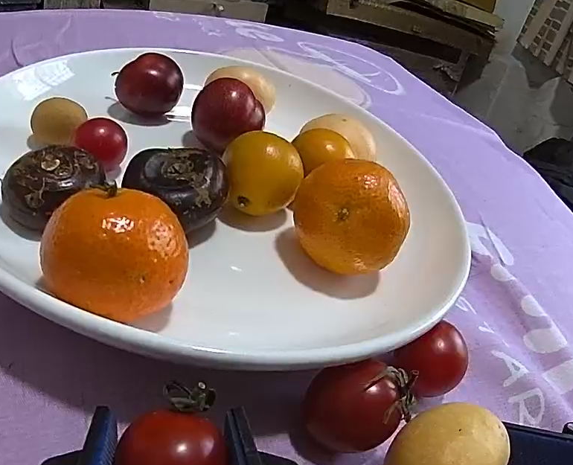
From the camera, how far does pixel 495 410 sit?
0.603ft

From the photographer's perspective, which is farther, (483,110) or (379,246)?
(483,110)

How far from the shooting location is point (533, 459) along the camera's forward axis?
12.9 centimetres

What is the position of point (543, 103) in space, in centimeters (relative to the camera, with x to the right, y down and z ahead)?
(95.2, -48.6, 143.3)

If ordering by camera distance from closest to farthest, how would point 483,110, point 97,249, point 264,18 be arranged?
1. point 97,249
2. point 264,18
3. point 483,110

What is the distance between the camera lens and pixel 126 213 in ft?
0.411

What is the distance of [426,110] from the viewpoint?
0.518 m

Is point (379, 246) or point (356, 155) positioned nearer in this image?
point (379, 246)

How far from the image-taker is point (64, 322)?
0.352 ft

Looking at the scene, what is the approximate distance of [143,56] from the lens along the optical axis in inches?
9.87

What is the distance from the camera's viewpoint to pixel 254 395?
0.492ft

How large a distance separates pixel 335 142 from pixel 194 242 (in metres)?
0.089

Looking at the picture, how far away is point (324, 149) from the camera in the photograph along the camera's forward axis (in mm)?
221

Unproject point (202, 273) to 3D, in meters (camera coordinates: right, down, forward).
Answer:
(-0.032, 0.016, 0.175)

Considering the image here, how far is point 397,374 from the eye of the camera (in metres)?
0.136

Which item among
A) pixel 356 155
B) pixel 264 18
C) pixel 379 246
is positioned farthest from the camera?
pixel 264 18

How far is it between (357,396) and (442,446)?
0.030 m

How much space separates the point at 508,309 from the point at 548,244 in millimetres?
150

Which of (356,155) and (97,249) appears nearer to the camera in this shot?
(97,249)

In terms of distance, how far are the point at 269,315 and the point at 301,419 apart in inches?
1.62

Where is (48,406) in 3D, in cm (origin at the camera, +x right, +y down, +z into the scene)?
(-7.2, 5.3, 12.0)

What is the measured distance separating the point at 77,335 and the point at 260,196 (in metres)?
0.096

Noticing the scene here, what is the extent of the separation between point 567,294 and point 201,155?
0.280 meters
